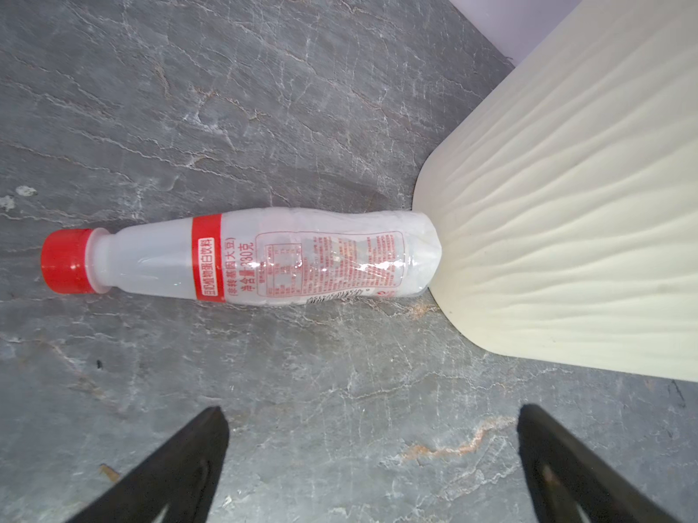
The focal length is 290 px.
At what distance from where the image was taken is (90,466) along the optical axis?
0.155 metres

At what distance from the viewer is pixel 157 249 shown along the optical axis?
150mm

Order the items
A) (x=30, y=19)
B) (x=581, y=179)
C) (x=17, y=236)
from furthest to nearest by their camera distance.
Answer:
(x=30, y=19), (x=17, y=236), (x=581, y=179)

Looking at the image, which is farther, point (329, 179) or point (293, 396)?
point (329, 179)

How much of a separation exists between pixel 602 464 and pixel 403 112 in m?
0.289

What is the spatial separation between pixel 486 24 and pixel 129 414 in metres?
0.522

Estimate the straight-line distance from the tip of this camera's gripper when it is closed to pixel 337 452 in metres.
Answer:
0.128

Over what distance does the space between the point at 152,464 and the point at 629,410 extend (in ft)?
1.604

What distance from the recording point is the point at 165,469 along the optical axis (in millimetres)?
74

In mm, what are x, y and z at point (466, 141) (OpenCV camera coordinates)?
(88, -84, 214)

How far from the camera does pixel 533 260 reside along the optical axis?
16.9 centimetres

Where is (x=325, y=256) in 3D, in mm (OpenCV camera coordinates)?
(-12, -3, 164)

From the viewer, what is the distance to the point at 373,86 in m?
0.278

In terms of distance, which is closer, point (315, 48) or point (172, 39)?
point (172, 39)

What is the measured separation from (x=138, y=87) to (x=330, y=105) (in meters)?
0.135

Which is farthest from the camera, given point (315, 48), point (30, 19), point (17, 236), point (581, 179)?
point (315, 48)

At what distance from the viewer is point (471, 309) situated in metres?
0.224

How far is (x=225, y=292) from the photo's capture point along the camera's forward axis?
0.522ft

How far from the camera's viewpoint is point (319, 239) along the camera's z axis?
0.538 ft

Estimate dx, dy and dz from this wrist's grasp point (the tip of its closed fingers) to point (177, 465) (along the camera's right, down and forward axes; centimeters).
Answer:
(-4.8, -0.2, -1.7)

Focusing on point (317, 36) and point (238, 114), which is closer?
point (238, 114)

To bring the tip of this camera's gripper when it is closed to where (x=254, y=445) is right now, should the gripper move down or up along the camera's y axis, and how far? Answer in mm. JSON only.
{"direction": "down", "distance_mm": 54}

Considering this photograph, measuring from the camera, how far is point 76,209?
0.568ft

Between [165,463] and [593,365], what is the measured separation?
224mm

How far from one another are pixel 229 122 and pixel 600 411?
1.506 feet

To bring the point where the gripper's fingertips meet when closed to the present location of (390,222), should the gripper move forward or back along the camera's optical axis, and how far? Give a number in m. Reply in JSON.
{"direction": "forward", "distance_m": 0.088}

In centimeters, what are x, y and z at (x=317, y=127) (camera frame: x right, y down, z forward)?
(-2.5, -10.5, 24.6)
